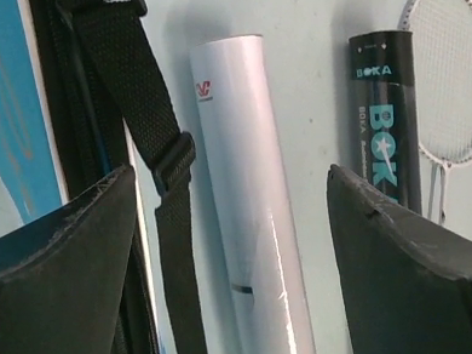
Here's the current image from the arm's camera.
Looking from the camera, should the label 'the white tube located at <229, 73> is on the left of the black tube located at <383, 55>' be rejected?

no

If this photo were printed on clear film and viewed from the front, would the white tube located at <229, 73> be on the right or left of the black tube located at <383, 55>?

left

